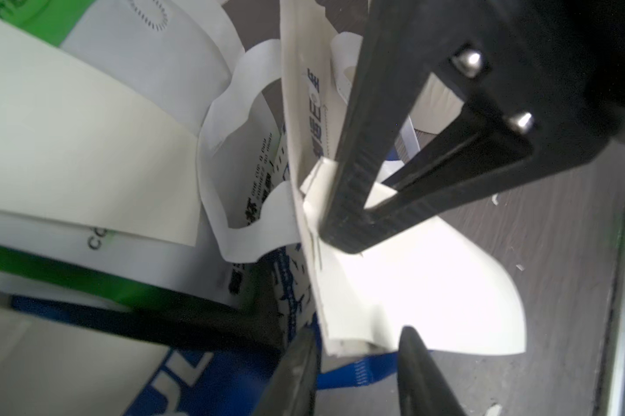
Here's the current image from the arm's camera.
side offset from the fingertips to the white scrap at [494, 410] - right: 0.133 metres
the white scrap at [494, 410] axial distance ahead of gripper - 0.092 metres
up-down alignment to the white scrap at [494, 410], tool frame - down: 0.218 metres
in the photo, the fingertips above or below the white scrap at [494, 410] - above
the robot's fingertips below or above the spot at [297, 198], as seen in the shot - below
